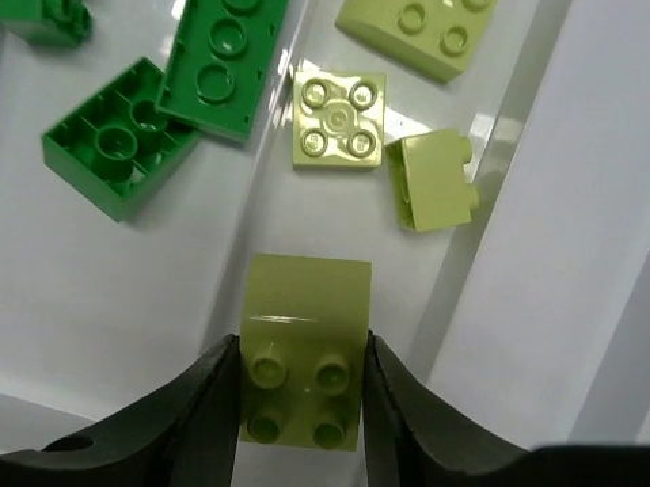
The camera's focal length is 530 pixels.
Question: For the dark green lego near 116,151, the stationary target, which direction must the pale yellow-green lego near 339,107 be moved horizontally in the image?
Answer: left

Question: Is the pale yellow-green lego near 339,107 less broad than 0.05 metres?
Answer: yes

